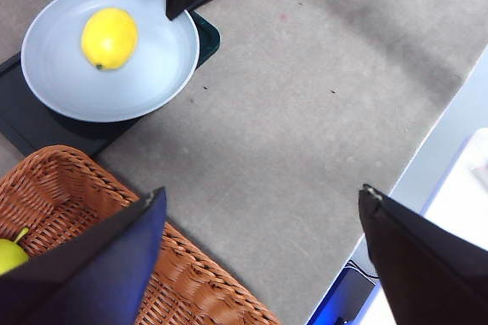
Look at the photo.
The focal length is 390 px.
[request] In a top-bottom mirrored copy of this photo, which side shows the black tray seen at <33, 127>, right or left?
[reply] left
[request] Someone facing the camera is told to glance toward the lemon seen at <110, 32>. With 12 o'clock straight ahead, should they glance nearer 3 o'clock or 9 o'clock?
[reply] 3 o'clock
